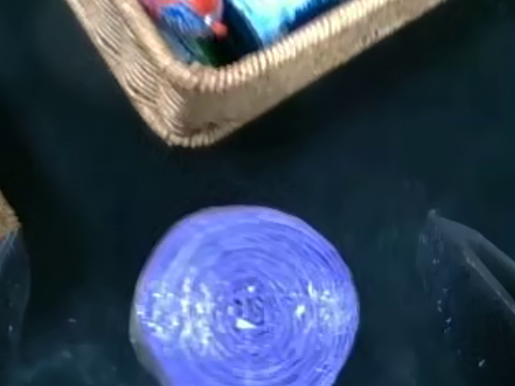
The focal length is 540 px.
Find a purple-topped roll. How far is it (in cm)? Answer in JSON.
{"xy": [246, 301], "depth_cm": 14.9}
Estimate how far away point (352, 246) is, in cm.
27.7
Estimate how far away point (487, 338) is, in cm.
9.2
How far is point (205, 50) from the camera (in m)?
0.221
